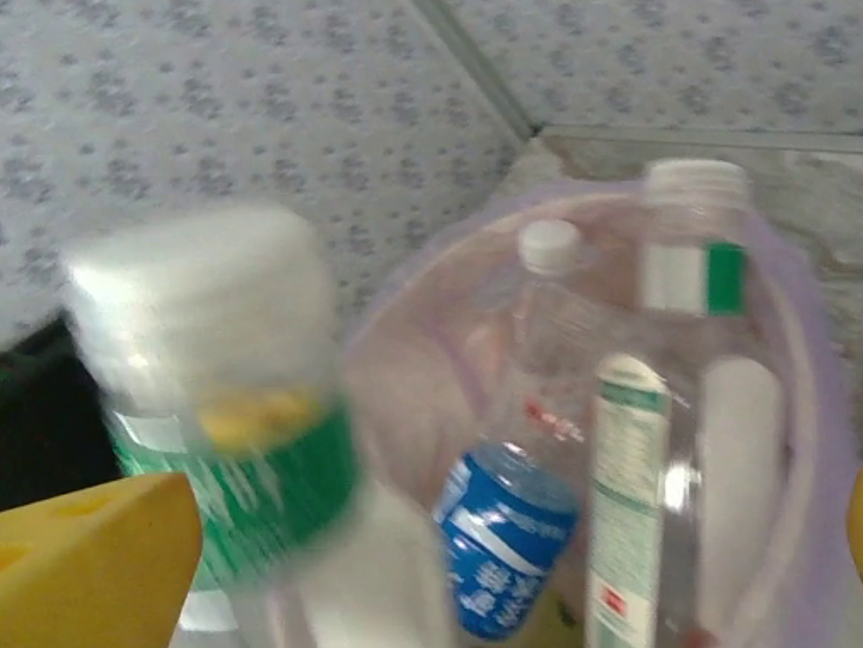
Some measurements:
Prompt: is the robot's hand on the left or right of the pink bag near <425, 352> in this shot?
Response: Right

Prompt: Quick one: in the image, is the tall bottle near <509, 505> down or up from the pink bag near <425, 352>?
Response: Down

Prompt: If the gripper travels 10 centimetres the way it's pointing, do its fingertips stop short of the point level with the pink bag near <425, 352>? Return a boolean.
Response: True

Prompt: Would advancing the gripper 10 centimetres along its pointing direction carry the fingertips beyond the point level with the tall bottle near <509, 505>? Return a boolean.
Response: False

